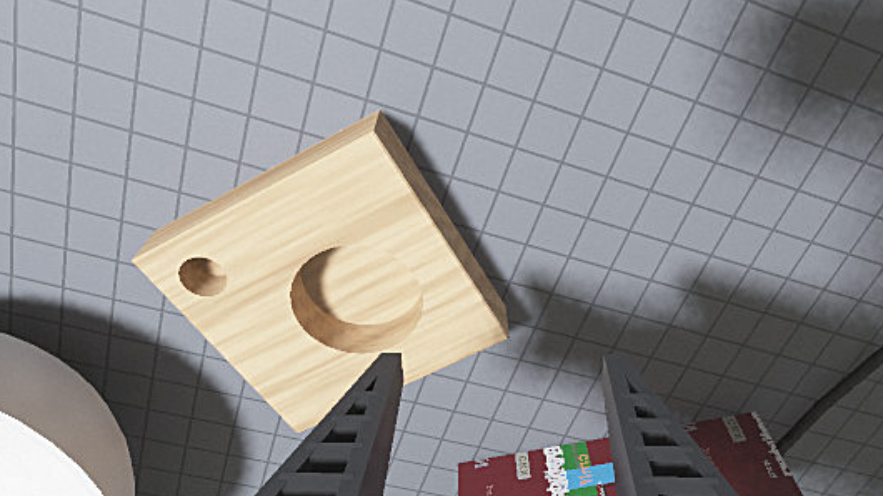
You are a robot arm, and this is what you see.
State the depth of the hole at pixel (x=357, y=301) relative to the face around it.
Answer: 1.3 centimeters
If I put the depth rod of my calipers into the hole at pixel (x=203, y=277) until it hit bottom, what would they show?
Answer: 1.0 centimeters
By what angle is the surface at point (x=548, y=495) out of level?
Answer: 90°
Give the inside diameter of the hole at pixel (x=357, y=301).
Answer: 3.5 centimeters
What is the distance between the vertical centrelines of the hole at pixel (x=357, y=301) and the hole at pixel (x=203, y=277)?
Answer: 3.9 centimeters
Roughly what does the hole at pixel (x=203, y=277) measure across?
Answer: 1.2 centimeters
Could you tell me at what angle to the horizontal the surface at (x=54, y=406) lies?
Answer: 78°
